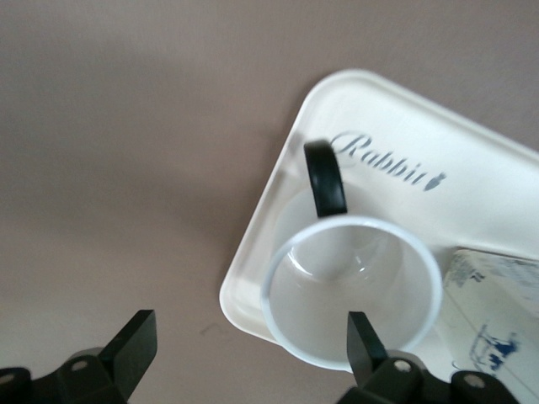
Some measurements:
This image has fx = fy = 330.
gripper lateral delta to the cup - 63 mm right.
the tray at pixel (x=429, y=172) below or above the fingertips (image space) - Above.
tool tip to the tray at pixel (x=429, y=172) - 165 mm.
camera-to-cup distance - 257 mm.
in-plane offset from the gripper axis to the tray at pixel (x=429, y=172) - 123 mm right, then 80 mm up.
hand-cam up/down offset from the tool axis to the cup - 9 mm up.
